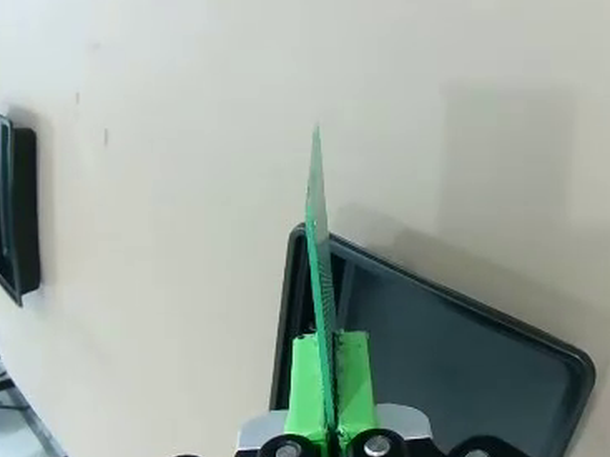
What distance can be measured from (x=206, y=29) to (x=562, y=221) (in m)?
0.22

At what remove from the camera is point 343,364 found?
5.29 inches

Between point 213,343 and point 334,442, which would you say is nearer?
point 334,442

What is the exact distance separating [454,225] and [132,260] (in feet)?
0.89

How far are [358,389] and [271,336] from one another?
206mm

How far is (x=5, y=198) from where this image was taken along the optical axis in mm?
587

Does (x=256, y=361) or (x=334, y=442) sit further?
(x=256, y=361)

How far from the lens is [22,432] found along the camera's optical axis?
3.16 meters

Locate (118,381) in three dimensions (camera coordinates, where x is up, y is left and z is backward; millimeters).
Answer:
(-129, 160, -484)

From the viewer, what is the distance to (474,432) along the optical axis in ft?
0.79

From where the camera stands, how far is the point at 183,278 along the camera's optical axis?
0.38m

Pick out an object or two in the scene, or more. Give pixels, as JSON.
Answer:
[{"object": "BCB", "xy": [318, 245]}]

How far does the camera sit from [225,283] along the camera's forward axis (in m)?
0.35

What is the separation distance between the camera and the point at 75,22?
447 mm

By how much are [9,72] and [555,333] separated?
592 millimetres

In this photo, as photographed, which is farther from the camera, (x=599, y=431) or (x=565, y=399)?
(x=599, y=431)

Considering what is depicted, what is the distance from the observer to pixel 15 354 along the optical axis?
716 millimetres

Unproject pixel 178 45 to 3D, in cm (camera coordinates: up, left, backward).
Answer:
(11.0, 7.8, -34.8)
